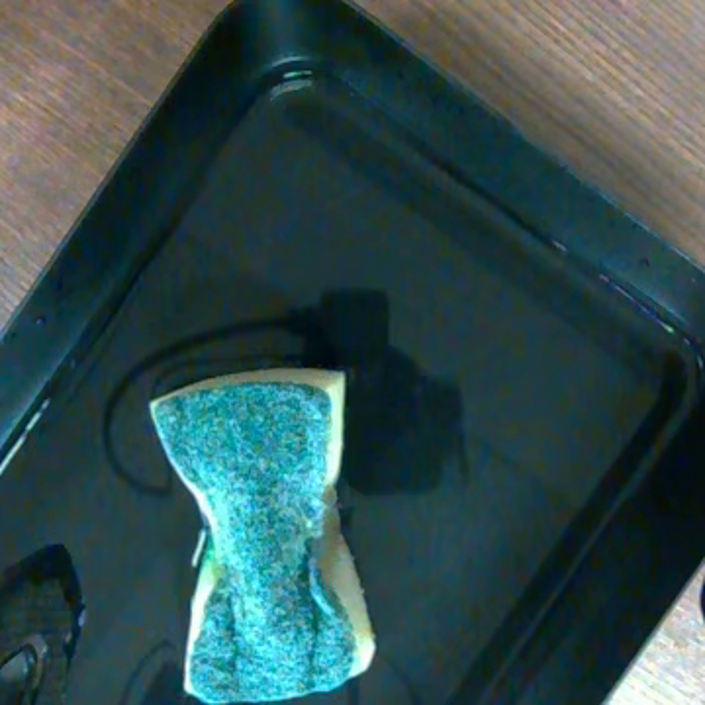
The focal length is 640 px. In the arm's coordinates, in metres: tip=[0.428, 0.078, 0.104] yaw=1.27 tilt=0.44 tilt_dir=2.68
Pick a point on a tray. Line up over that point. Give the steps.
Tray: pixel (331, 222)
Where the gripper would land: (367, 452)
Gap right in the picture ≈ -0.012 m
Gap up in the picture ≈ 0.073 m
Picture right, in the arm's axes = (cos(yaw), sin(yaw)) = (cos(1.27), sin(1.27)) = (0.296, 0.955)
Picture up, in the arm's axes = (-sin(yaw), cos(yaw)) = (-0.955, 0.296)
Move = gap right × picture right + gap up × picture up = -0.012 × (0.296, 0.955) + 0.073 × (-0.955, 0.296) = (-0.073, 0.010) m
Goal = tip + move = (0.428, 0.078) + (-0.073, 0.010) = (0.355, 0.088) m
Distance to move = √((-0.073)² + 0.010²) = 0.074 m
Lined up before the move (within 0.02 m)? 0.074 ≥ 0.02, so no
